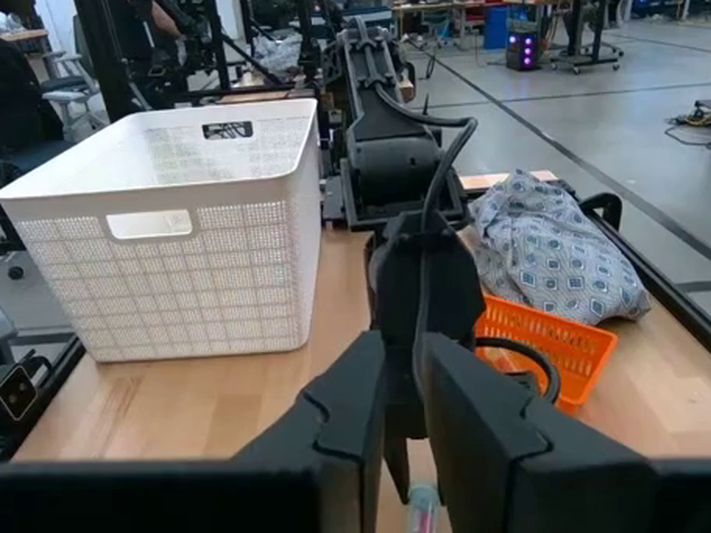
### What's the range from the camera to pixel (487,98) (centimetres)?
Pixel (487,98) sits about 476.9 cm away.

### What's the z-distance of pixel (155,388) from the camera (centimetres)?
About 54.3 cm.

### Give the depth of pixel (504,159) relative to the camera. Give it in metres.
The camera is 3.454 m from pixel (504,159).

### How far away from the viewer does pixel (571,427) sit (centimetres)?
Looks like 6.5 cm.

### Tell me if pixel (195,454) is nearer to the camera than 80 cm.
yes

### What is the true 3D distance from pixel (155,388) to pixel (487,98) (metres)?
Just about 4.790 m.

